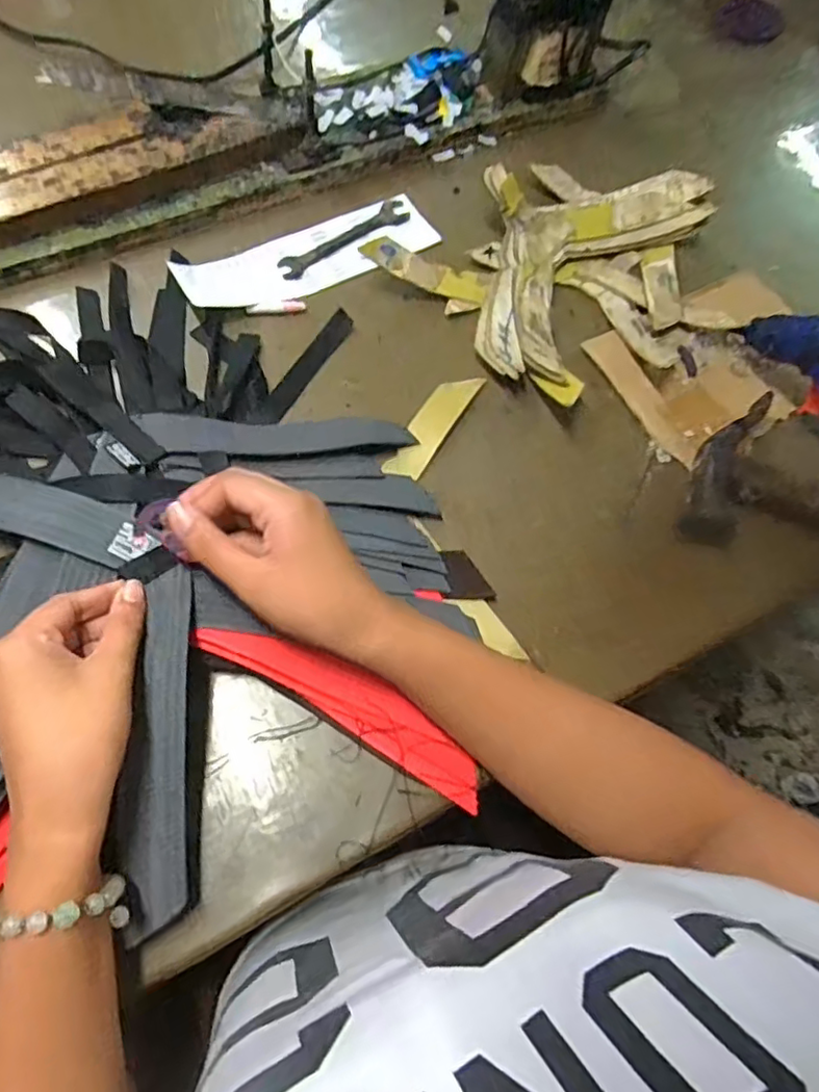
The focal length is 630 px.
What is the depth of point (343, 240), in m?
0.506
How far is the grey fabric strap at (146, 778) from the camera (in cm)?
32.6
